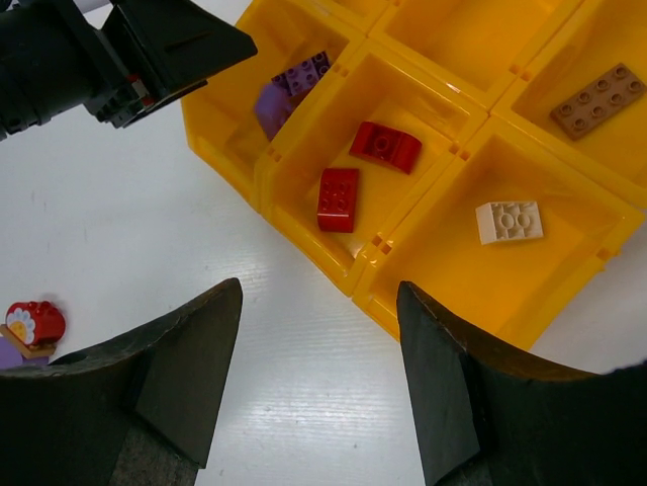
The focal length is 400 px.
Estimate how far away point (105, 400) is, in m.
0.064
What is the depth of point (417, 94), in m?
0.323
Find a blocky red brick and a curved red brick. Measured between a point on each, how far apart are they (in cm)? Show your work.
Blocky red brick: pixel (338, 198), depth ≈ 37.1 cm
Curved red brick: pixel (386, 148), depth ≈ 36.1 cm
Difference across the image ≈ 6.3 cm
Depth difference = 37.1 - 36.1 = 1.0 cm
Distance = sqrt(difference across the image^2 + depth difference^2) = sqrt(6.3^2 + 1.0^2) = 6.4 cm
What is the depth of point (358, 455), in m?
0.358
